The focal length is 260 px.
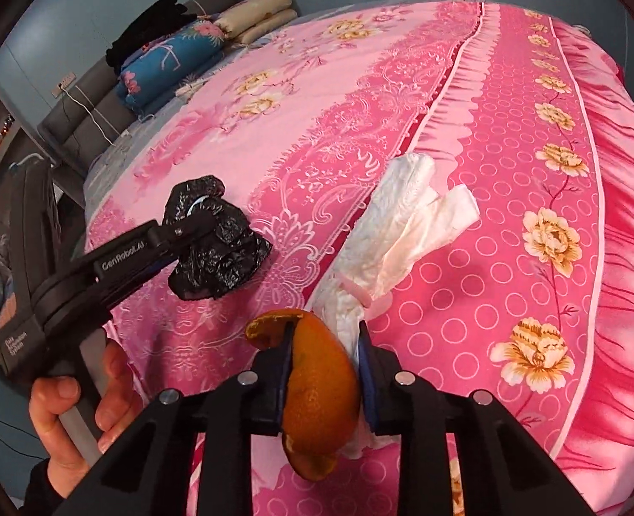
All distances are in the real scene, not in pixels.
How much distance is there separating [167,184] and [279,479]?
0.44 m

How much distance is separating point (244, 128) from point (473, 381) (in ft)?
1.41

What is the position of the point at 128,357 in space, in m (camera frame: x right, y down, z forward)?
(-0.205, 0.105, 0.213)

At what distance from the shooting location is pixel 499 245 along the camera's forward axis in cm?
13.9

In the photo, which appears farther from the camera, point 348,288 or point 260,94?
point 260,94

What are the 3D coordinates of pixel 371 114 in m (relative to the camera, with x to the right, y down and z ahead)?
(0.060, -0.163, 0.261)

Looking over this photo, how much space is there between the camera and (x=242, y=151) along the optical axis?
0.33m

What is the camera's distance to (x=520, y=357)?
102 mm

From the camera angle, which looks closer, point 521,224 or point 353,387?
point 353,387

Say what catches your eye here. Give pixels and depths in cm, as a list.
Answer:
- crumpled white tissue [405, 223]: 10.8 cm

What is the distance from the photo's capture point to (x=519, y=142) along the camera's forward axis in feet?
0.54

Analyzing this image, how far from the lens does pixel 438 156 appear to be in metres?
0.20

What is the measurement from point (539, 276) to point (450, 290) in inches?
2.48

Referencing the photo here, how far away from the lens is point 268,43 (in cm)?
74.7

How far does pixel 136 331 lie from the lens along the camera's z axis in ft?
0.74

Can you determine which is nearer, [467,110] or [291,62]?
[467,110]

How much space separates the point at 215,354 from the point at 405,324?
5.45 inches

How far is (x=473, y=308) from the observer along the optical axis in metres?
0.13
